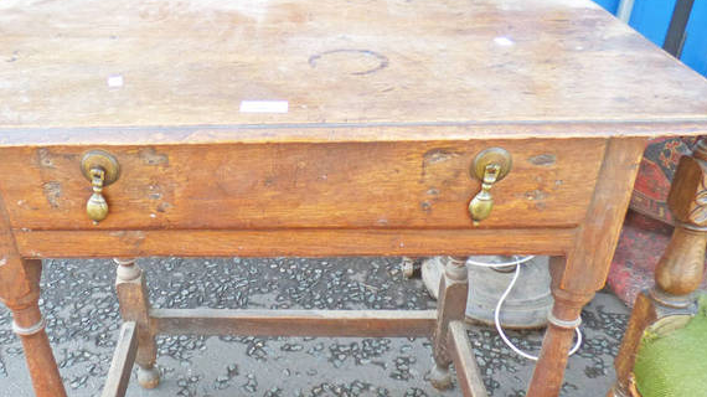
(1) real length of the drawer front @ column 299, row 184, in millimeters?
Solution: About 537 mm.
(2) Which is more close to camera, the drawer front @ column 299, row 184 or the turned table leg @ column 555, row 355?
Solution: The drawer front.
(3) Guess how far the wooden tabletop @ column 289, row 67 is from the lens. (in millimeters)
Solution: About 811 mm.
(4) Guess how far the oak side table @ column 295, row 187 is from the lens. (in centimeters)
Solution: About 75.6 cm.
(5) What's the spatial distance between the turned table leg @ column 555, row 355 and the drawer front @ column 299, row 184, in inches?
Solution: About 13.2 in.
